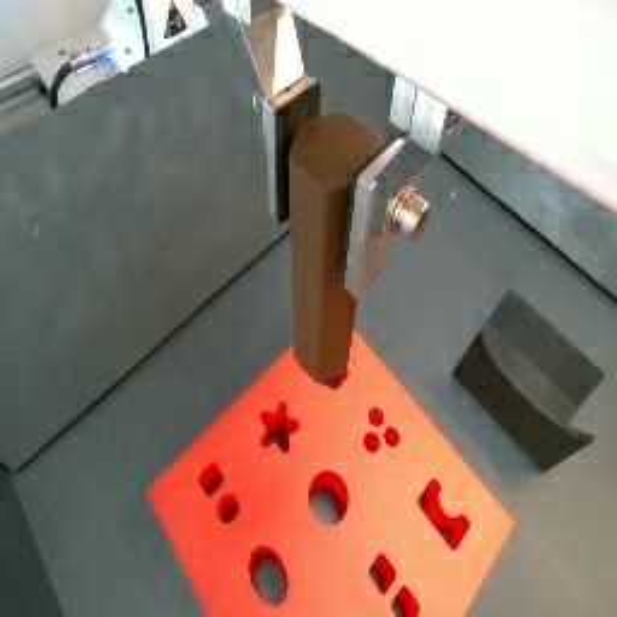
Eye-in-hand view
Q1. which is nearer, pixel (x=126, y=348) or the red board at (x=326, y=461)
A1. The red board at (x=326, y=461)

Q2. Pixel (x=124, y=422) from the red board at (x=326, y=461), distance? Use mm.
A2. 220 millimeters

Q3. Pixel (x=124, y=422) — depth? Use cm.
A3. 40.1 centimeters

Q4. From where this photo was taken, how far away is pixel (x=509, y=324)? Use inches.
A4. 17.8 inches

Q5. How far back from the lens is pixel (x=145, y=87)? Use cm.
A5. 40.5 centimeters

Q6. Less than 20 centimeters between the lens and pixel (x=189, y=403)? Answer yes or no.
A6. No

